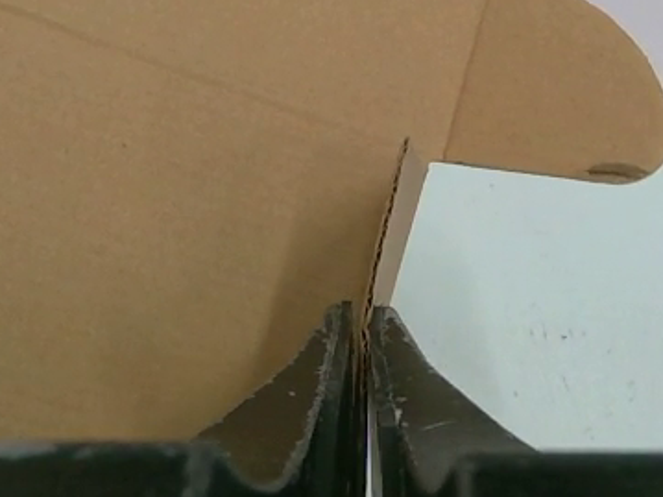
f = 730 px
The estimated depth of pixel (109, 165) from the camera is 0.18 m.
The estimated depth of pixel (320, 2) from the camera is 0.18 m.
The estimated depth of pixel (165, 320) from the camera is 0.17 m.
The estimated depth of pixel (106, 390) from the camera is 0.17 m.
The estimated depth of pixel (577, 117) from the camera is 0.17 m.
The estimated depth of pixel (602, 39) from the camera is 0.17 m.
